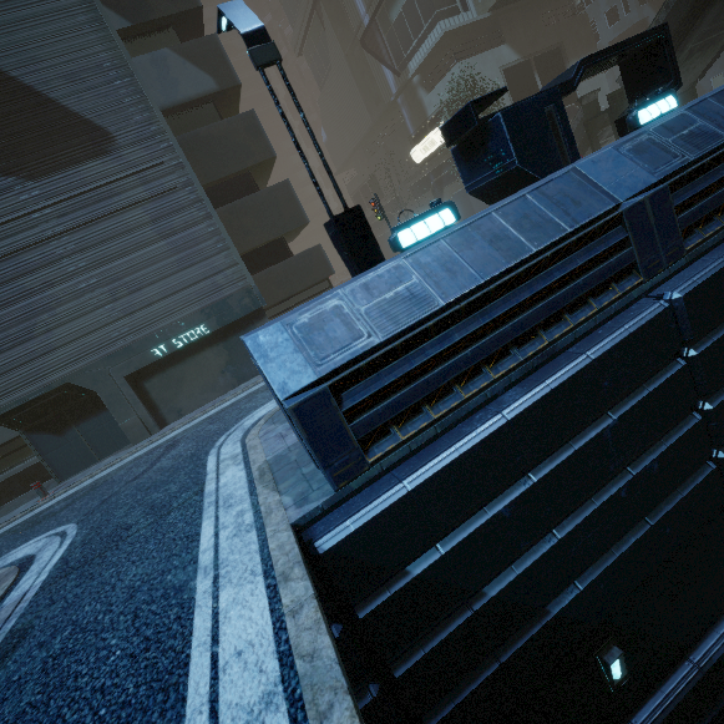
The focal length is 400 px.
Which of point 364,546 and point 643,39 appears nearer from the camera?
point 364,546

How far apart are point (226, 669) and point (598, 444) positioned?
4991 millimetres

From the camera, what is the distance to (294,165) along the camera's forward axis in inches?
3048

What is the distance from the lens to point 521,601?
5.16 meters

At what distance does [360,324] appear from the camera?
16.0ft

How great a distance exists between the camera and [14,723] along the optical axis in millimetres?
3569

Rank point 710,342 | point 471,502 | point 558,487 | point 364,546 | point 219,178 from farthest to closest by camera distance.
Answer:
point 219,178, point 710,342, point 558,487, point 471,502, point 364,546

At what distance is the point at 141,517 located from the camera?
6.89 metres

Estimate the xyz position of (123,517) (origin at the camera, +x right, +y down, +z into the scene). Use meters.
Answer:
(-4.37, 2.86, 7.32)

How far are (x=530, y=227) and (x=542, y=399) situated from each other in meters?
2.44

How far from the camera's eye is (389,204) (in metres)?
41.6

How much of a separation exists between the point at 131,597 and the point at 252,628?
2265 millimetres

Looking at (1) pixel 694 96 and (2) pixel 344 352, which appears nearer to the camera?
(2) pixel 344 352

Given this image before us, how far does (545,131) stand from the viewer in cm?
799

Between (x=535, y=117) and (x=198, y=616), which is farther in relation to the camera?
(x=535, y=117)

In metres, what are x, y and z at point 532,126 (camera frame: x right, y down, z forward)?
(3.37, -4.65, 7.88)

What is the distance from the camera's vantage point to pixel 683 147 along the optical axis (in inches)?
253

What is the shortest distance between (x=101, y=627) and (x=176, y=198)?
41.7 ft

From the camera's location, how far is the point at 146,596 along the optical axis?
4489 millimetres

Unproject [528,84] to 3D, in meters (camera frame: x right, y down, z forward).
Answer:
(11.55, -19.23, 27.58)

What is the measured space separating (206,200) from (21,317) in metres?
6.70

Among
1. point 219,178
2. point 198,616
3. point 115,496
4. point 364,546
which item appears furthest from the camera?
point 219,178

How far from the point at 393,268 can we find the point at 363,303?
69 centimetres
